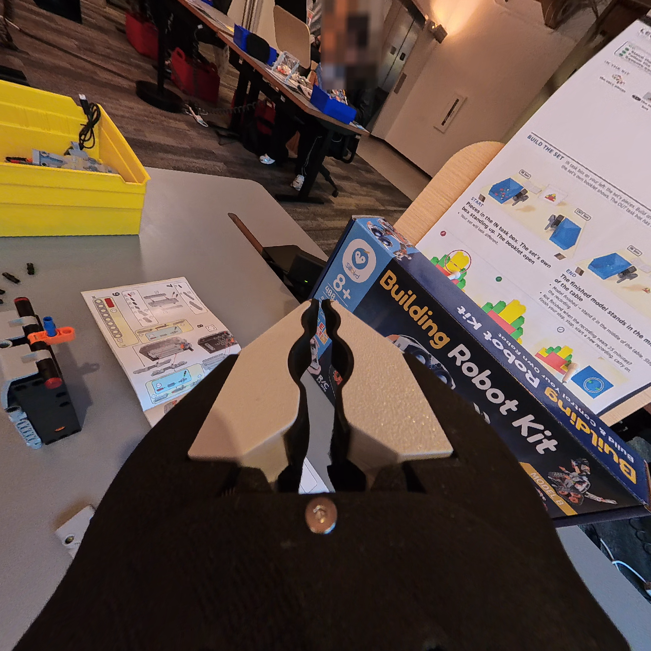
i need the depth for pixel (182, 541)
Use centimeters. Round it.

5 cm

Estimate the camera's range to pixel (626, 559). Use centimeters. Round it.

148 cm

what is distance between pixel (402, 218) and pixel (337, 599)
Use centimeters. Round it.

39 cm

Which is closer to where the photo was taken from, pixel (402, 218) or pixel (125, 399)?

Pixel (125, 399)

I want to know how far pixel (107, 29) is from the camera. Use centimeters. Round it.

321 cm

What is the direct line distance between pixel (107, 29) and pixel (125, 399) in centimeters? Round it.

516 cm

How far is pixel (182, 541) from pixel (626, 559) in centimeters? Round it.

251 cm

